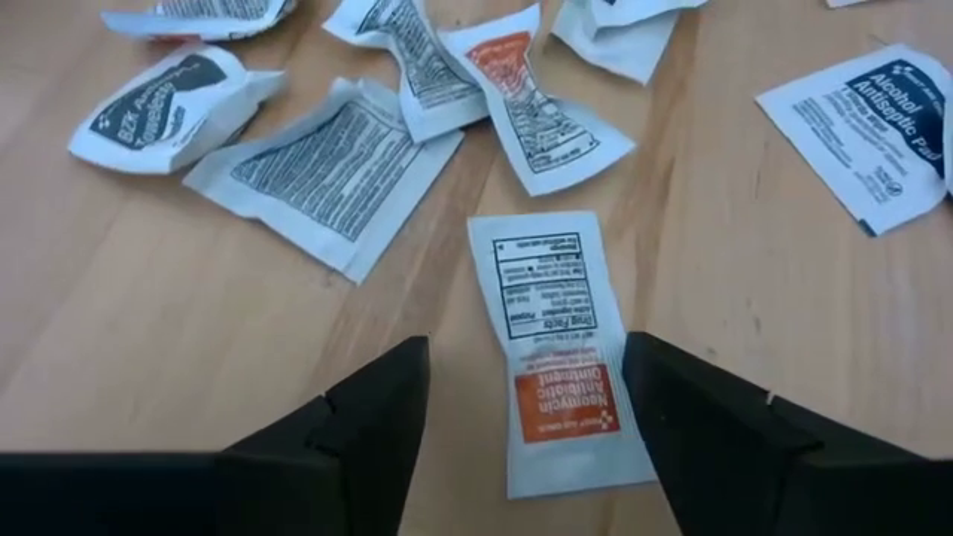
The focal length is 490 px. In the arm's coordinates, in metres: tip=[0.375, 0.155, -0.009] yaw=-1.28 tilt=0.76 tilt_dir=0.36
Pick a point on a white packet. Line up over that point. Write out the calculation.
White packet: pixel (577, 447)
Where the gripper would land: (527, 353)
Error right in the picture ≈ 0.010 m
Error up in the picture ≈ -0.021 m
Picture right, in the arm's axes = (cos(yaw), sin(yaw)) = (cos(-1.28), sin(-1.28)) = (0.287, -0.958)
Picture up, in the arm's axes = (-sin(yaw), cos(yaw)) = (0.958, 0.287)
Move = error right × picture right + error up × picture up = 0.010 × (0.287, -0.958) + (-0.021) × (0.958, 0.287) = (-0.017, -0.016) m
Target = tip + move = (0.375, 0.155) + (-0.017, -0.016) = (0.358, 0.139) m
Distance to move = √((-0.017)² + (-0.016)²) = 0.023 m
Lined up before moving (within 0.02 m)? 0.023 ≥ 0.02, so no
